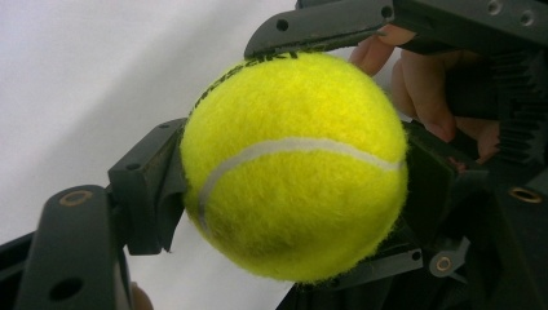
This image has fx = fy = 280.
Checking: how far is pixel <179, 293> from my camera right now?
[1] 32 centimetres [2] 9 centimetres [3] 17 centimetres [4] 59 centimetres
[3] 17 centimetres
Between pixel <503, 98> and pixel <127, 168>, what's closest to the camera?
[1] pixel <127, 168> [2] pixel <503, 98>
[1] pixel <127, 168>
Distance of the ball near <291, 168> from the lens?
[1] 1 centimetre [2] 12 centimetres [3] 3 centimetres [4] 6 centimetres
[4] 6 centimetres
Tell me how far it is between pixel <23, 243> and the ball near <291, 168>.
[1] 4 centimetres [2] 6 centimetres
[2] 6 centimetres
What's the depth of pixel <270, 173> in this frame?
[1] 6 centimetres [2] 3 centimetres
[1] 6 centimetres
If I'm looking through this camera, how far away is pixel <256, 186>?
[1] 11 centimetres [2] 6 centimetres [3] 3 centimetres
[2] 6 centimetres
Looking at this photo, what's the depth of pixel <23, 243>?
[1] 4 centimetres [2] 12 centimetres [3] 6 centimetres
[3] 6 centimetres
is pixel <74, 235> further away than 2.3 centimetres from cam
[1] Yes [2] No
[1] Yes
